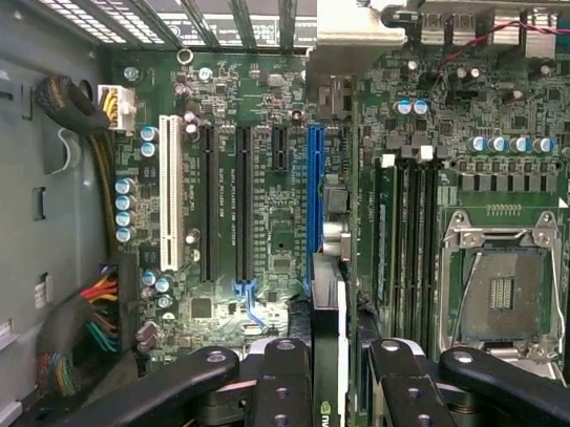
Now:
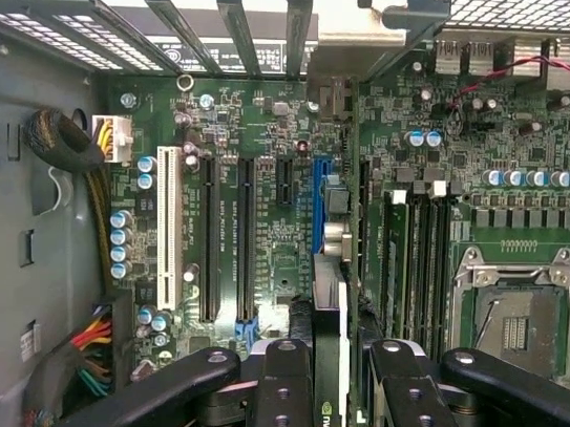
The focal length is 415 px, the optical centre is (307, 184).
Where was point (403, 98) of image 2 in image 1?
[391, 69]
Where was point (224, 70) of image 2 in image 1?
[221, 44]
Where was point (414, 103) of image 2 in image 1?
[401, 74]
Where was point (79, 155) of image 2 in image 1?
[87, 118]
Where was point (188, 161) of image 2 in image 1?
[188, 129]
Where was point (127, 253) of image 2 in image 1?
[131, 219]
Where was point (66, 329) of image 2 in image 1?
[76, 283]
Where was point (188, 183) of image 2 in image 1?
[188, 151]
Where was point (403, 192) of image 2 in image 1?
[392, 156]
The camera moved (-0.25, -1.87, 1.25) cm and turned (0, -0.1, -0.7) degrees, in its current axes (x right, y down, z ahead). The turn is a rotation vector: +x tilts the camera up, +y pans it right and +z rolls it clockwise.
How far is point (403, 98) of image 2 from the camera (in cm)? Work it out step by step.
Same point in image 1: (391, 69)
Lens distortion: small
Without the rotation = (391, 69) rotated by (0, 0.1, 0.7) degrees = (393, 70)
Shift in y = 70 - 98 = -28 px
Pixels from centre = 70 - 184 = -114 px
Depth = (focal length * move down - pixels from centre * move ahead) / shift = (415 * (-1.87) - (-114) * 1.25) / (-28) = (-776.05 - (-142.5)) / (-28) = -633.55 / (-28) = 22.6 cm
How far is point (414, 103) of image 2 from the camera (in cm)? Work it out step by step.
Same point in image 1: (401, 74)
Lens distortion: small
Without the rotation = (401, 74) rotated by (0, 0.1, 0.7) degrees = (403, 75)
Shift in y = 75 - 103 = -28 px
Pixels from centre = 75 - 184 = -109 px
Depth = (focal length * move down - pixels from centre * move ahead) / shift = (415 * (-1.87) - (-109) * 1.25) / (-28) = (-776.05 - (-136.25)) / (-28) = -639.8 / (-28) = 22.8 cm
